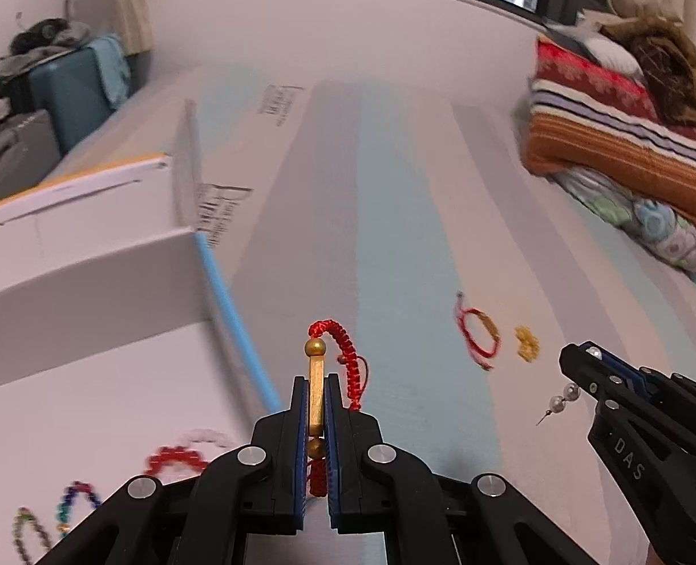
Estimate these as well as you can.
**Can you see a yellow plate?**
No.

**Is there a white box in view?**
Yes.

